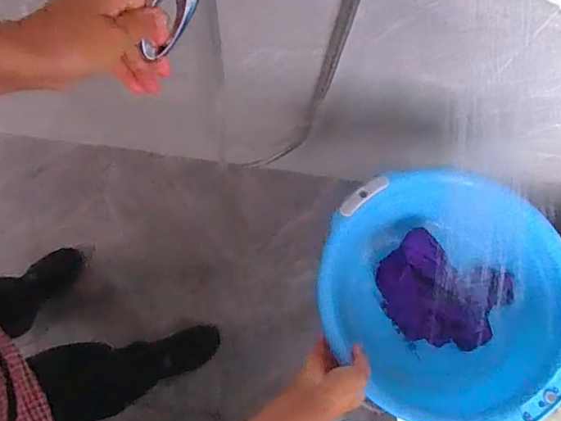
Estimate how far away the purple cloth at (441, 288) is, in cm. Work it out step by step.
Edges: (375, 269), (492, 330)
Real size ≈ 18.8 cm
Size in pixels = √((492 - 375)² + (330 - 269)²) = 132 px
Focal length ≈ 460 px
Depth = focal length · real size / size in pixels = 460 · 18.8 / 132 = 65.5 cm
